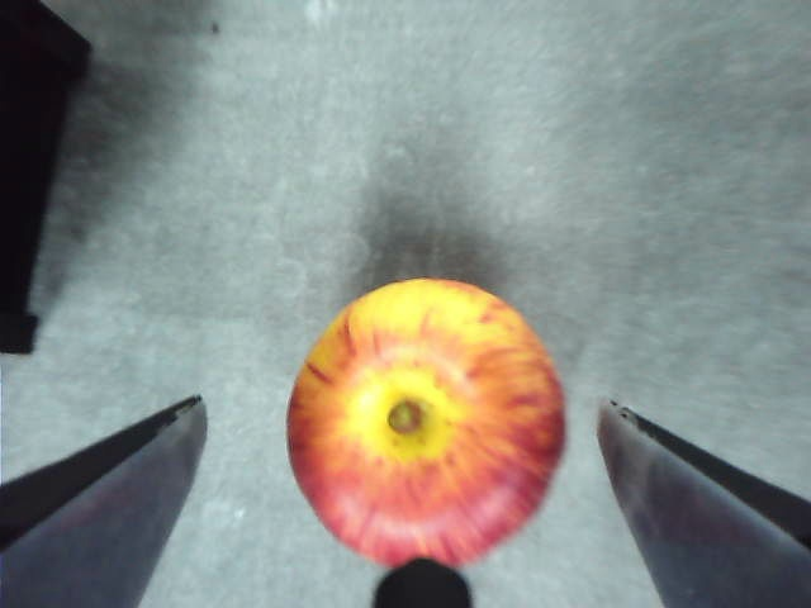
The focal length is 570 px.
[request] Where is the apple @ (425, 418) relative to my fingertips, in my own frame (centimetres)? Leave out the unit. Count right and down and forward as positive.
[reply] 0.2, 0.0, -0.2
